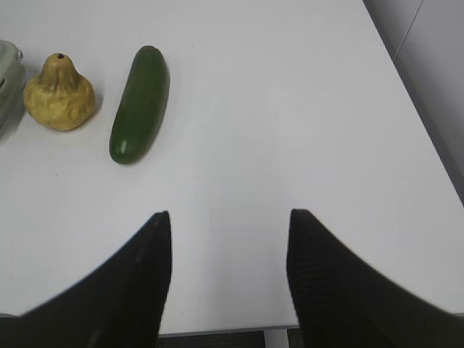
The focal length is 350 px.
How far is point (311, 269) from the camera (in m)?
0.095
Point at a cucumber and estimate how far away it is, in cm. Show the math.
Position in the image: (140, 104)
Opposite edges: (120, 99), (163, 113)
Size in pixels = sqrt((163 - 120)^2 + (113 - 99)^2) = 45 px
Actual size ≈ 5.3 cm
Distance from the camera = focal length * actual size / size in pixels = 350 * 5.3 / 45 = 41.2 cm
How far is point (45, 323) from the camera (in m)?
0.062
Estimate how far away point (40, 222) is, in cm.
36.0
